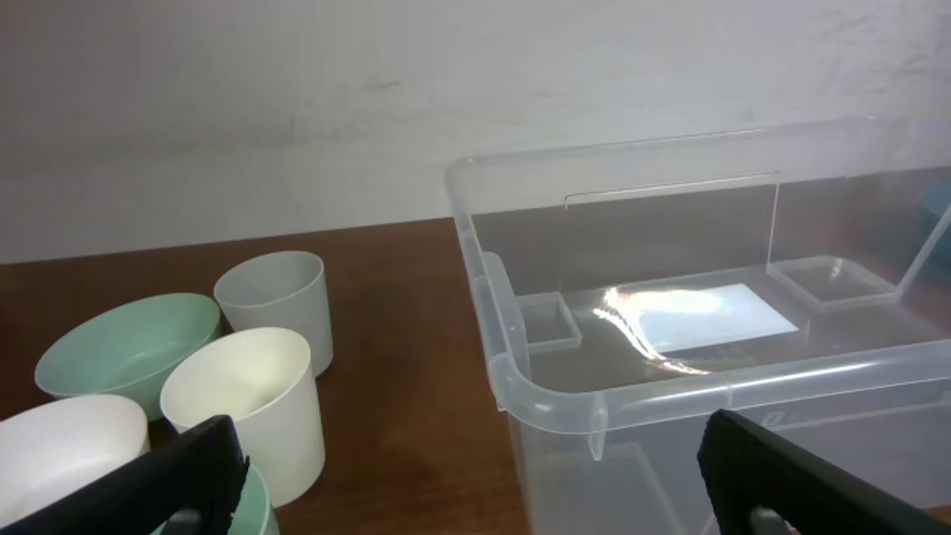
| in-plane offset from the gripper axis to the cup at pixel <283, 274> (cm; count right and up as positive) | [-15.1, -9.7] |
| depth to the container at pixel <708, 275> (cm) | 45.2 |
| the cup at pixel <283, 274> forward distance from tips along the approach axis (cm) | 26.4 |
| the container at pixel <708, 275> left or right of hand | right |
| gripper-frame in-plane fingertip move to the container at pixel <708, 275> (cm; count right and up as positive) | [21.7, -13.3] |
